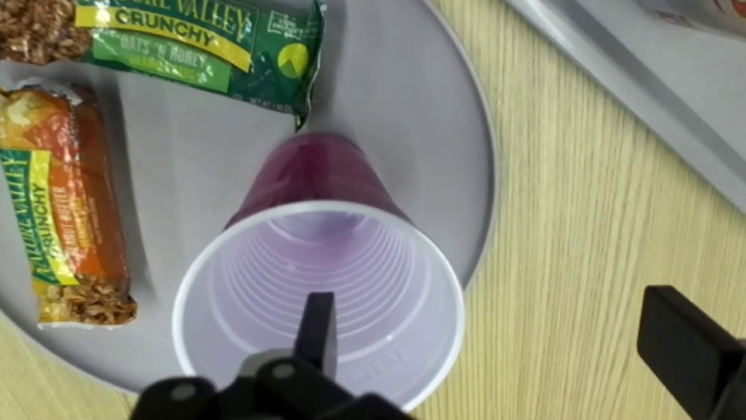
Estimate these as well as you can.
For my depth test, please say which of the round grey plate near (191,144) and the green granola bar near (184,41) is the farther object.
the round grey plate

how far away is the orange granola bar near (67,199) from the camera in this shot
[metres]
I'd estimate 0.244 m.

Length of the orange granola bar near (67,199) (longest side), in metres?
Around 0.116 m, longest side.

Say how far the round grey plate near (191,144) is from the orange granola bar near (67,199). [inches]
2.3 in

